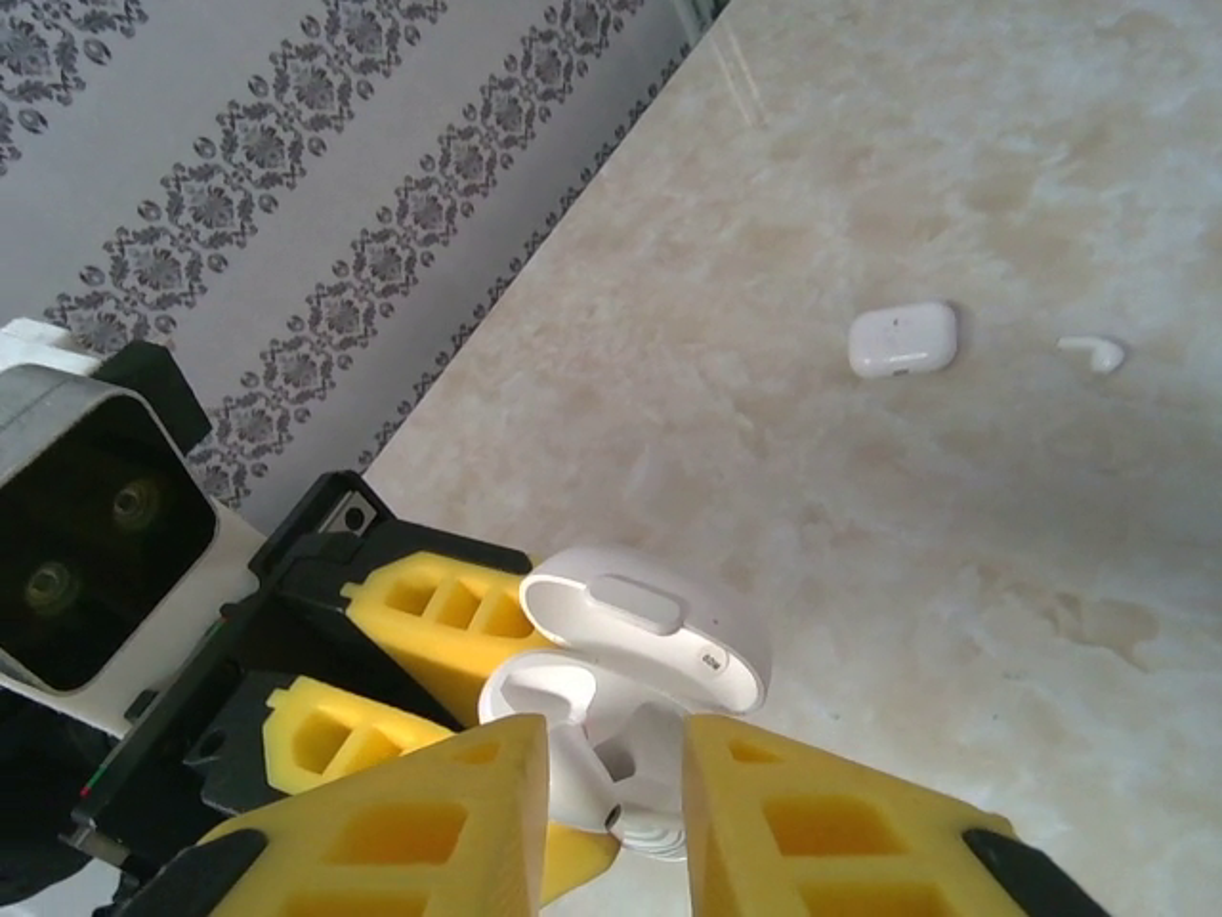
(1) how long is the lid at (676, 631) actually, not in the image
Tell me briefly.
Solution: Maybe 4.2 centimeters.
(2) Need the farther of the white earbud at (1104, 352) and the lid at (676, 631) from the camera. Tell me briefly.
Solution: Looks like the white earbud.
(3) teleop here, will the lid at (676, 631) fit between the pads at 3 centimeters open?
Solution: Yes.
